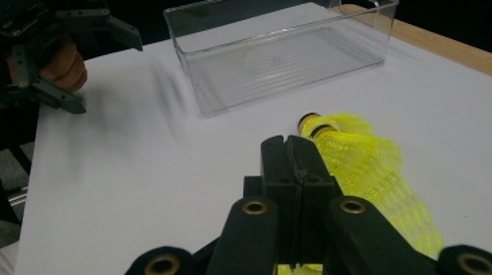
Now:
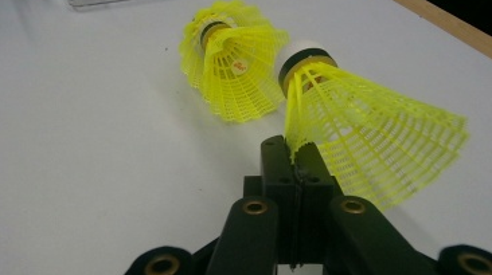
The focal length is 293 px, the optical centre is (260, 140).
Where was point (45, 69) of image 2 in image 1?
[190, 169]
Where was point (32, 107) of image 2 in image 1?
[186, 202]
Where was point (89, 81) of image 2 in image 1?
[222, 178]
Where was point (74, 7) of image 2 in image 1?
[204, 114]
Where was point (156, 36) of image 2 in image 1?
[267, 134]
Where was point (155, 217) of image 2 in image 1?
out of view
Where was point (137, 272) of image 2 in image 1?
on the gripper
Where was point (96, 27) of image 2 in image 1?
[221, 130]
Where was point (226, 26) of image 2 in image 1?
[331, 130]
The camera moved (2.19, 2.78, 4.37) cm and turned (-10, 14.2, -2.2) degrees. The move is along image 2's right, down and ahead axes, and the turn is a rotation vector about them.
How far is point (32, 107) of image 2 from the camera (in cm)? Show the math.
Same point in image 1: (186, 202)
Lens distortion: small
Without the rotation = (186, 202) rotated by (10, -14.2, 2.2) degrees = (103, 149)
Parallax in x = 103 - 32 = 71 px
Pixels from centre = 103 - 260 = -157 px
Depth = (focal length * move right - pixels from centre * move ahead) / parallax = (293 * 2.19 - (-157) * 4.37) / 71 = (641.67 - (-686.09)) / 71 = 1327.76 / 71 = 18.7 cm
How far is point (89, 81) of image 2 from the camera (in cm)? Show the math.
Same point in image 1: (222, 178)
Lens distortion: small
Without the rotation = (222, 178) rotated by (10, -14.2, 2.2) degrees = (144, 124)
Parallax in x = 144 - 89 = 55 px
Pixels from centre = 144 - 260 = -116 px
Depth = (focal length * move right - pixels from centre * move ahead) / parallax = (293 * 2.19 - (-116) * 4.37) / 55 = (641.67 - (-506.92)) / 55 = 1148.59 / 55 = 20.9 cm
